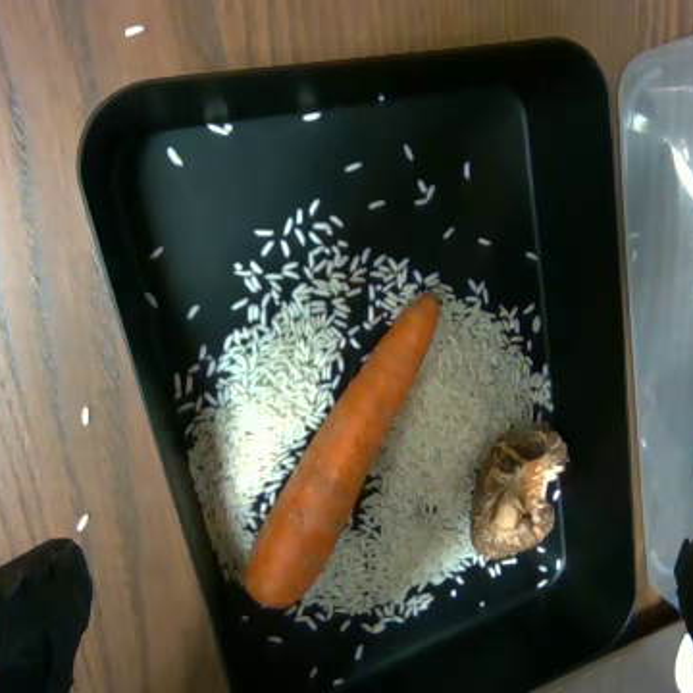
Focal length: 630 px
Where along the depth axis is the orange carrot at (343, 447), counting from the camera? roughly 238 millimetres
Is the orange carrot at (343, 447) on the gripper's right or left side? left
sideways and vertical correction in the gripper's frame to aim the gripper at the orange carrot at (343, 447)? left by 15 millimetres and down by 66 millimetres
